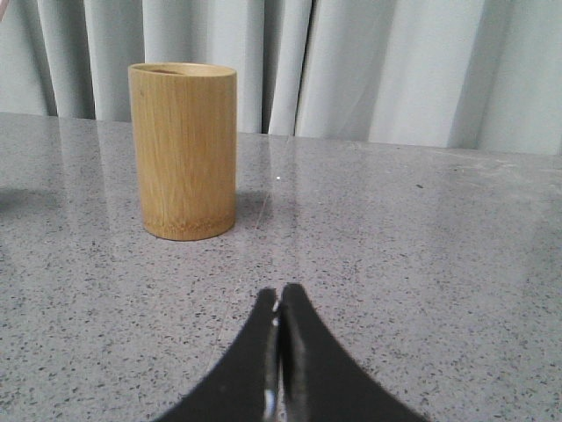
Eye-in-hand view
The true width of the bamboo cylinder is 2.9 inches.
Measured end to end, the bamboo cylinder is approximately 5.7 inches.
